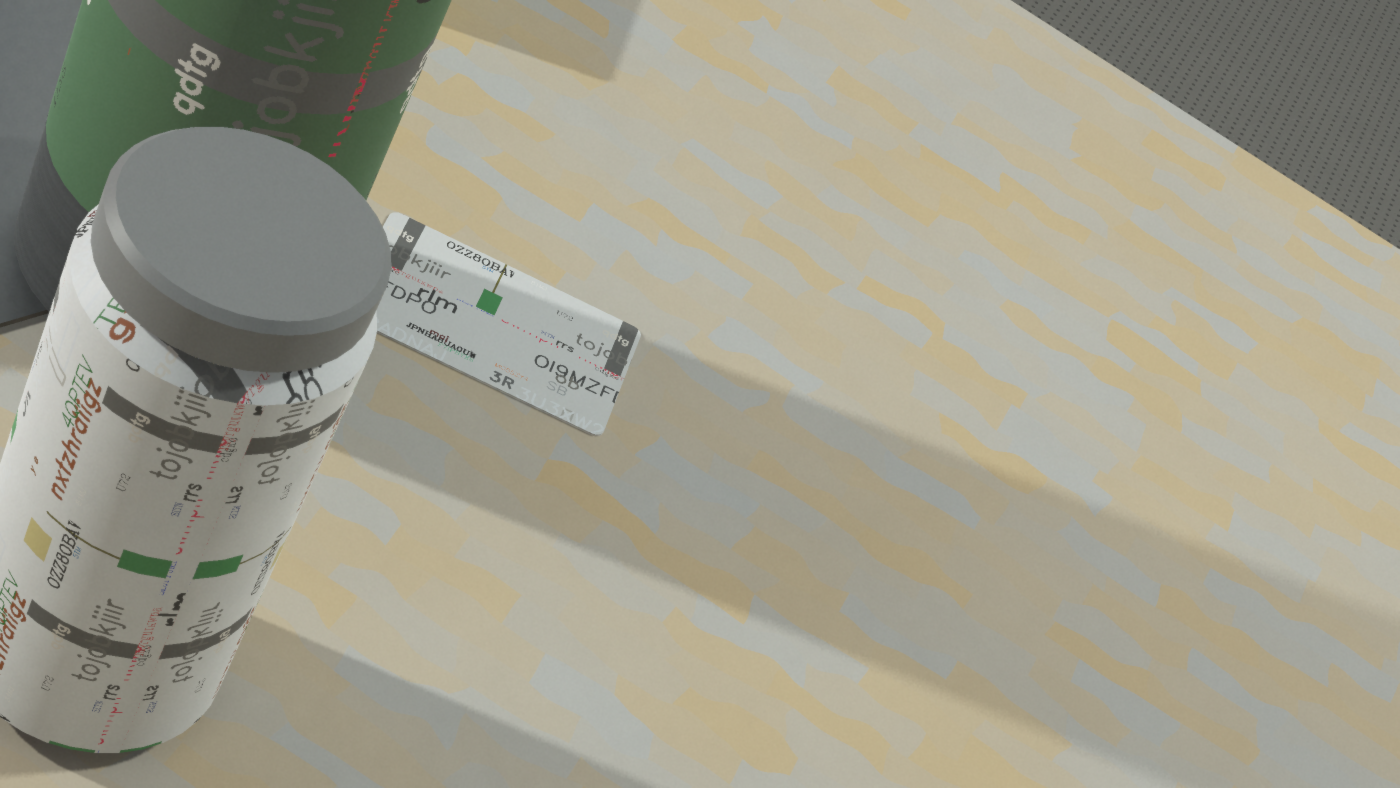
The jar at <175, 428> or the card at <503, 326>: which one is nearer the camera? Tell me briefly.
The jar, by the look of it.
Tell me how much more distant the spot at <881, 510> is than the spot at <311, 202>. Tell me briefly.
Around 23.9 cm deeper.
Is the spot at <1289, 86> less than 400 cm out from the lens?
Yes.
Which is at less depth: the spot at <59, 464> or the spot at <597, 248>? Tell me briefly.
Should be the spot at <59, 464>.
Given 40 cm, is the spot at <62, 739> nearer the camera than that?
No.
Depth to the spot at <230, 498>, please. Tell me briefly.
Depth: 52.4 cm.
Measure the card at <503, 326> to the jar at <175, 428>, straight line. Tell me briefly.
24.9 cm or so.
